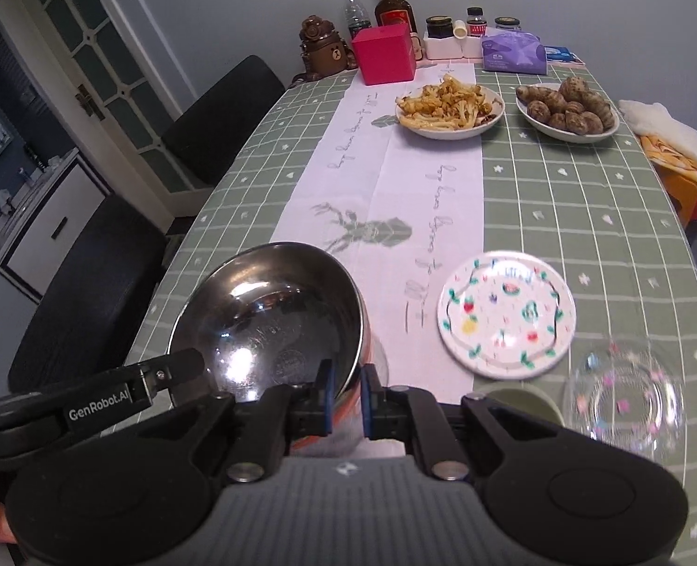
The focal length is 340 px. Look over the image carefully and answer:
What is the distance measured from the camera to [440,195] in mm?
459

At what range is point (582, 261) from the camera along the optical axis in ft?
1.123

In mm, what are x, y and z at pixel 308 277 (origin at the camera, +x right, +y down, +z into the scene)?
(-23, -3, 204)

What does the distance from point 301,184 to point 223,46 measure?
76.4 centimetres

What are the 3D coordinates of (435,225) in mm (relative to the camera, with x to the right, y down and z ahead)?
(110, -72, 432)

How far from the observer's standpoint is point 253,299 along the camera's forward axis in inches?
8.32

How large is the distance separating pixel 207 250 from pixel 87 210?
1610 millimetres

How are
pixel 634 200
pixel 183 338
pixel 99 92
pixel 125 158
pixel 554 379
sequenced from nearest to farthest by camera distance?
pixel 183 338 → pixel 554 379 → pixel 634 200 → pixel 99 92 → pixel 125 158

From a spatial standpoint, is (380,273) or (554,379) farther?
(380,273)

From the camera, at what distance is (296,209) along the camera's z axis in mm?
525

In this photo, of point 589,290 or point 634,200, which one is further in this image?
point 634,200

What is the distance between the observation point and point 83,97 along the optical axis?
123.1 cm

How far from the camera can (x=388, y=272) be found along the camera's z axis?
41.1 centimetres

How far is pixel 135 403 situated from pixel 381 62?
2.568ft

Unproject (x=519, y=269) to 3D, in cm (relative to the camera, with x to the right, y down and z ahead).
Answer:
(18.8, -1.5, 35.4)

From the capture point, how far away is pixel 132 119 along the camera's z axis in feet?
4.517

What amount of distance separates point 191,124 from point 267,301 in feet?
2.076

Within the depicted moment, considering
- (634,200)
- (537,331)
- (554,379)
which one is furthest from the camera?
(634,200)

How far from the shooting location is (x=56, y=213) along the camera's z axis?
131.6 cm

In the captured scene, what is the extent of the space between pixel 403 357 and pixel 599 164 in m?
0.423

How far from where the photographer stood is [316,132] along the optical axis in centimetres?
64.9

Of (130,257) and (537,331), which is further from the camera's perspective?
(130,257)

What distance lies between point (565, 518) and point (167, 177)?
2.093 metres
